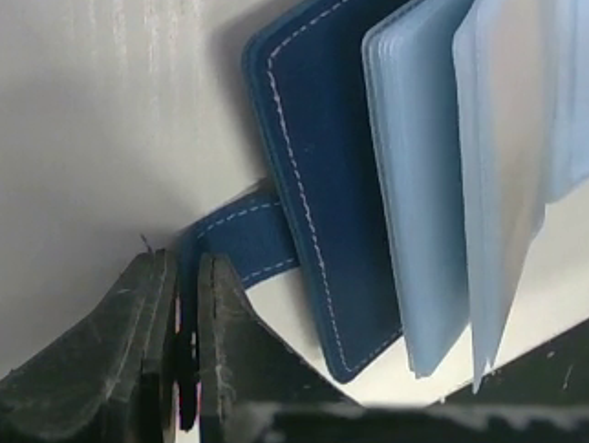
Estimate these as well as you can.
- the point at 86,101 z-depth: 12.2 cm
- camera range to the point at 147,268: 12.4 cm
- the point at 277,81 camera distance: 13.4 cm
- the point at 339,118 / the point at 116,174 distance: 4.7 cm
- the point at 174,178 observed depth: 14.1 cm
